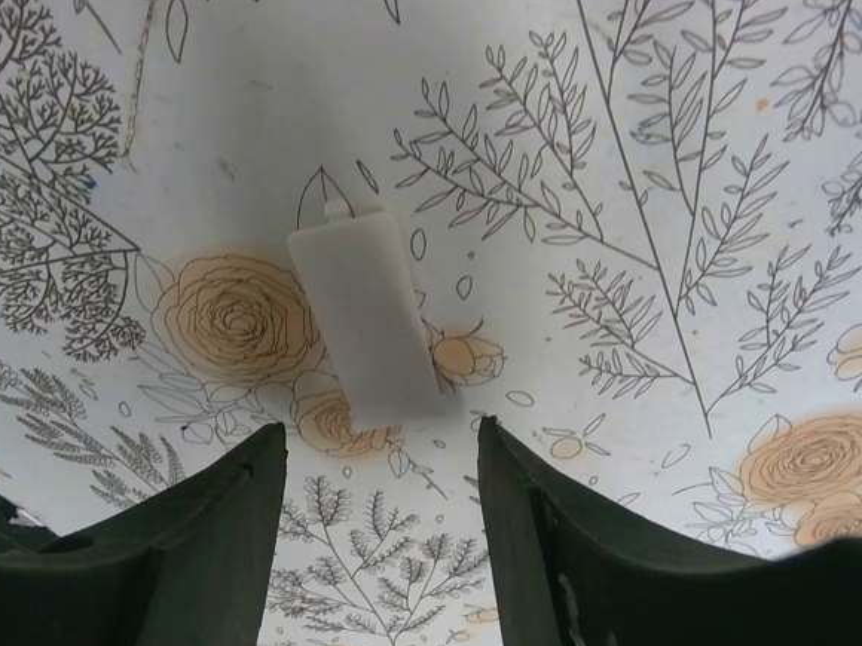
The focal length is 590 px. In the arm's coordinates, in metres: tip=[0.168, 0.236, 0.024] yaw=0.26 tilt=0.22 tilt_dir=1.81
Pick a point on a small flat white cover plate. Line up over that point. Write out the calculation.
Small flat white cover plate: pixel (364, 315)
Going straight down, the gripper lands at: (381, 404)
Error right in the image ≈ -0.004 m
Error up in the image ≈ 0.029 m
Image right, in the arm's axes = (cos(yaw), sin(yaw)) = (cos(0.26), sin(0.26)) = (0.966, 0.257)
Image up, in the arm's axes = (-sin(yaw), cos(yaw)) = (-0.257, 0.966)
Move = error right · image right + error up · image up = -0.004 · (0.966, 0.257) + 0.029 · (-0.257, 0.966) = (-0.011, 0.027) m
Target = tip + move = (0.168, 0.236) + (-0.011, 0.027) = (0.157, 0.263) m
Length of the move = √((-0.011)² + 0.027²) = 0.029 m
Lined up to begin with (within 0.02 m)? 0.029 ≥ 0.02, so no
